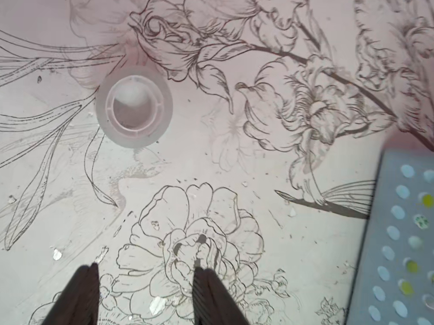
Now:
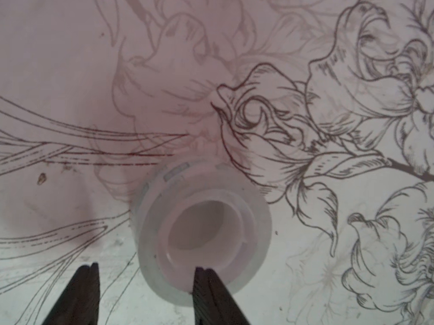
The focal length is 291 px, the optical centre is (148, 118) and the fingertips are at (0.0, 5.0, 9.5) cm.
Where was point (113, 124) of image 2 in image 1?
[74, 43]
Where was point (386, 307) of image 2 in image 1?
[283, 148]
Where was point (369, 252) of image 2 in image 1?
[257, 108]
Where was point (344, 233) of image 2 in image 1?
[235, 97]
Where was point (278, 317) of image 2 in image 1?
[205, 160]
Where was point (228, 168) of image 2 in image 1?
[146, 60]
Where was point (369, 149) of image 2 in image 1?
[236, 39]
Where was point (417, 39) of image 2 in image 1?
out of view
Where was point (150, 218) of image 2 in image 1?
[104, 93]
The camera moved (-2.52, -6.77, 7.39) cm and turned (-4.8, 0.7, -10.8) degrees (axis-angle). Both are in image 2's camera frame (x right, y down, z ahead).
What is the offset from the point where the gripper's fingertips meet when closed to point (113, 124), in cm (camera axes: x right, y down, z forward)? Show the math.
In image 1: (74, 43)
Lens distortion: small
Without the rotation = (74, 43) rotated by (4.8, -0.7, 10.8) degrees = (86, 3)
Disparity in y = 3 - 124 = -121 px
Pixels from centre = 3 - 118 = -115 px
Depth = (focal length * move down - pixels from centre * move ahead) / disparity = (291 * (-6.77) - (-115) * 7.39) / (-121) = (-1970.07 - (-849.85)) / (-121) = -1120.22 / (-121) = 9.3 cm
Right of the camera = (x - centre x) * depth / focal length = (113 - 148) * 9.3 / 291 = -1.1 cm
Down from the camera = (y - centre y) * depth / focal length = (124 - 118) * 9.3 / 291 = 0.2 cm
From the fingertips = (right, down, depth) - fingertips = (-1.1, 0.2, 9.3) - (0.0, 5.0, 9.5) = (-1.1, -4.8, -0.2) cm
Is that point where the fingertips would close? no
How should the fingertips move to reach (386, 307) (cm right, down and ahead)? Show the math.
In image 1: (283, 148)
Lens distortion: small
Without the rotation = (283, 148) rotated by (4.8, -0.7, 10.8) degrees = (272, 148)
Disparity in y = 148 - 307 = -159 px
Pixels from centre = 148 - 118 = 30 px
Depth = (focal length * move down - pixels from centre * move ahead) / disparity = (291 * (-6.77) - 30 * 7.39) / (-159) = (-1970.07 - 221.7) / (-159) = -2191.77 / (-159) = 13.8 cm
Right of the camera: about 11.4 cm
Down from the camera: about 8.4 cm
From the fingertips = (right, down, depth) - fingertips = (11.4, 8.4, 13.8) - (0.0, 5.0, 9.5) = (11.4, 3.4, 4.3) cm
Is that point where the fingertips would close? no
